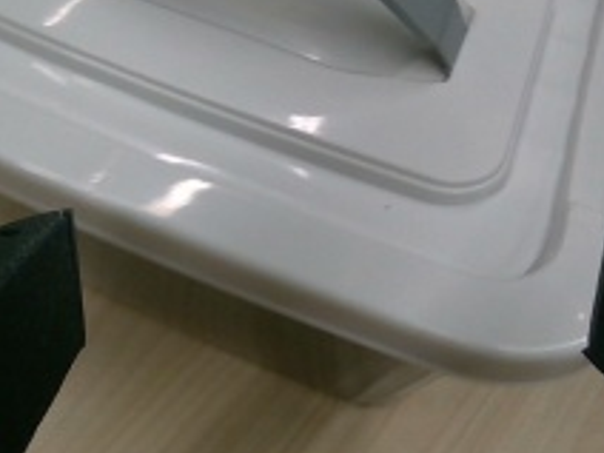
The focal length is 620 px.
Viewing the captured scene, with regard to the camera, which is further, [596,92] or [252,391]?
[252,391]

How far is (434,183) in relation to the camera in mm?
154

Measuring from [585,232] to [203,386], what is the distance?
158mm

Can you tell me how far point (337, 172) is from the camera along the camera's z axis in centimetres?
15.6

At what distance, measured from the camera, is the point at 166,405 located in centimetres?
24.4

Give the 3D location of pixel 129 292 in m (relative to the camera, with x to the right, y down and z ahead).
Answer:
(-0.072, 0.027, 0.255)

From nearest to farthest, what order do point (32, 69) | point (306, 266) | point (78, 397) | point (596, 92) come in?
point (306, 266) → point (32, 69) → point (596, 92) → point (78, 397)

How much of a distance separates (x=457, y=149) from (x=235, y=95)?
0.060 meters

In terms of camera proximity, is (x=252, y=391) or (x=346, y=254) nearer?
(x=346, y=254)

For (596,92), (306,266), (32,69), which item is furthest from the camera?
(596,92)

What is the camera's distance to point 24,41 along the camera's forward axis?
0.536 feet

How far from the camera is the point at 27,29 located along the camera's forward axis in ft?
0.540

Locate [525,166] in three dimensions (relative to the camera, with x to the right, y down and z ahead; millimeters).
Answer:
(59, -16, 166)

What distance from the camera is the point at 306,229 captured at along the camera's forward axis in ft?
0.475

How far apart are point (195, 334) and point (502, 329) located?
0.501 ft

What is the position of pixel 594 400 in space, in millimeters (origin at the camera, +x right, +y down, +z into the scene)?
(121, 72, 263)

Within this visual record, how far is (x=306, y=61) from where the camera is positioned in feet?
0.561

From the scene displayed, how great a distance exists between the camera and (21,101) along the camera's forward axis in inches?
6.03

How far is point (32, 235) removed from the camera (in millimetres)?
82

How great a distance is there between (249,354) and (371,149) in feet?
0.415

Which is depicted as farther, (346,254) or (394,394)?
(394,394)

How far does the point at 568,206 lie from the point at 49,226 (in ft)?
0.412

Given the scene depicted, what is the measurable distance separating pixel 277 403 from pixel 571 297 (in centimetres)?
13.9
